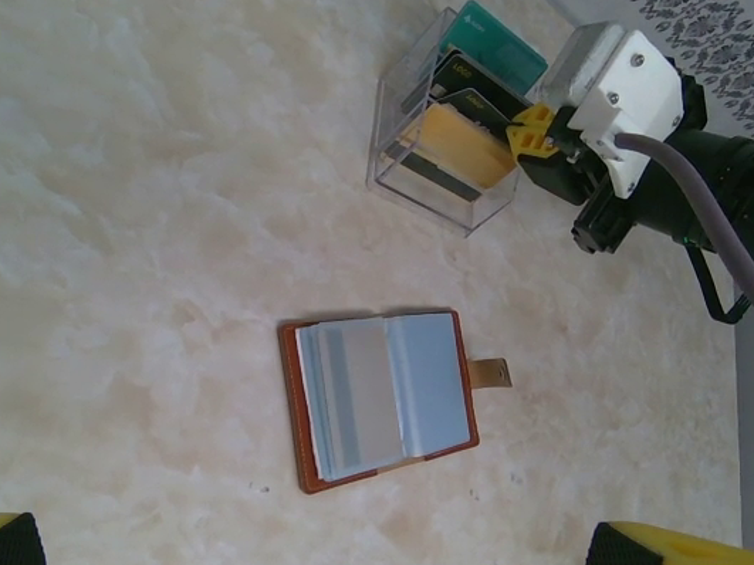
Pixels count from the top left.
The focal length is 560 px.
direction to move the stitched brown leather holder located at <311, 484> to reach the teal VIP card located at <479, 34>, left or right: right
The answer for where the teal VIP card located at <479, 34> is vertically in the image relative to the stitched brown leather holder located at <311, 484> is up.
